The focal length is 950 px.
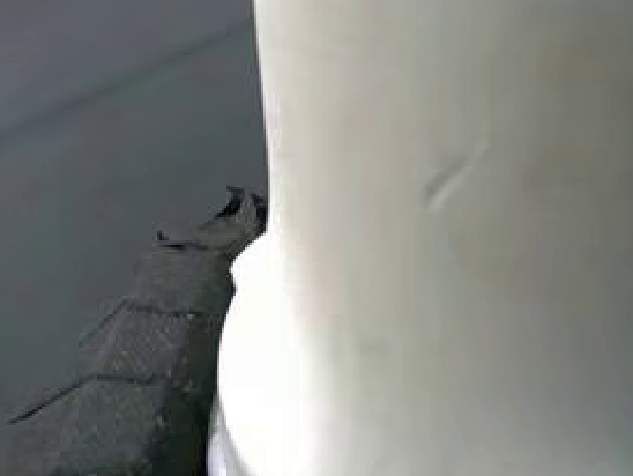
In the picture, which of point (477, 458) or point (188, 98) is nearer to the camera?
point (477, 458)

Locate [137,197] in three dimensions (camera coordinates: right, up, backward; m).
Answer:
(-0.055, 0.013, -0.306)

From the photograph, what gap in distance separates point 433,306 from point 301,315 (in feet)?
0.033

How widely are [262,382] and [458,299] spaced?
1.7 cm

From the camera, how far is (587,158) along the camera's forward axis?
2.07 inches

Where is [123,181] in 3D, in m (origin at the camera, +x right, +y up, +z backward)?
(-0.061, 0.019, -0.312)

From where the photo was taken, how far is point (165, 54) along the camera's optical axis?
352 millimetres

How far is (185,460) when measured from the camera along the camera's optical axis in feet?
0.225

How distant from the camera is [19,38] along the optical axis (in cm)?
38.7

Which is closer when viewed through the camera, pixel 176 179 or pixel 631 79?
pixel 631 79

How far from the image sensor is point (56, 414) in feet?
0.227

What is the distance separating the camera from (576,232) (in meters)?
0.054

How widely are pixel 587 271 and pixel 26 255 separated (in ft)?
0.879

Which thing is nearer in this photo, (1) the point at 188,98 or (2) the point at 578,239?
(2) the point at 578,239

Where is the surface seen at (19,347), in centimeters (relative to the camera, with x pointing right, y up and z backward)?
(-8.0, -2.9, -27.8)

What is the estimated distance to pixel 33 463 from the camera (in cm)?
6.6

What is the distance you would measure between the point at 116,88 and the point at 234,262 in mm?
277

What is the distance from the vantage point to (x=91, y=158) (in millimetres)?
324

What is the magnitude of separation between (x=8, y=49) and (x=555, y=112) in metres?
0.362

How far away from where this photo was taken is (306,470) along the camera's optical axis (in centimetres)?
6.3
